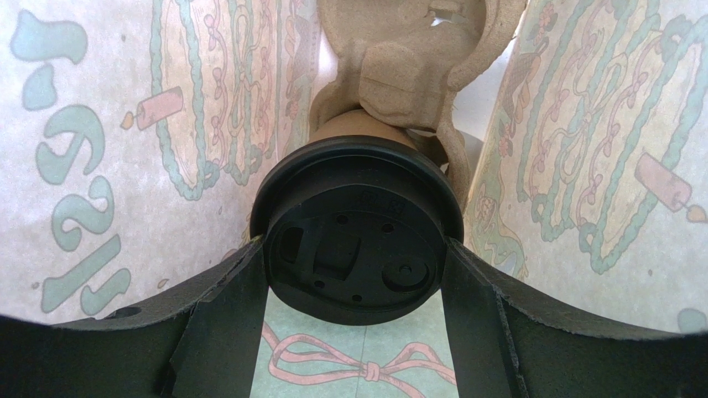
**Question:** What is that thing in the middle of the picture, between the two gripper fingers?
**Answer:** It's a brown takeaway cup with a black plastic lid.

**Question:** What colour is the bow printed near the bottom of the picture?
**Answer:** Pinkish red

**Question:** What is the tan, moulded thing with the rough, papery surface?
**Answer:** It looks like a moulded pulp drink carrier.

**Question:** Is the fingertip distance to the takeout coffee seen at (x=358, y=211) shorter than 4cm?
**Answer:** Yes.

